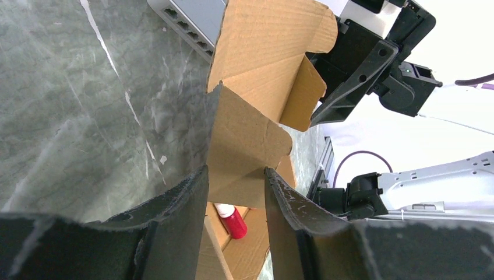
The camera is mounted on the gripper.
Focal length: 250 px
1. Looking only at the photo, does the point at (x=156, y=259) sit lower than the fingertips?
Yep.
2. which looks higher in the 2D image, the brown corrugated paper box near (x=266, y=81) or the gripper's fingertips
The brown corrugated paper box near (x=266, y=81).
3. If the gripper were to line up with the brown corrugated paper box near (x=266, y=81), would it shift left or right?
Right.
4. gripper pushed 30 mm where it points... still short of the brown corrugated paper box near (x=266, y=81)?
Yep.
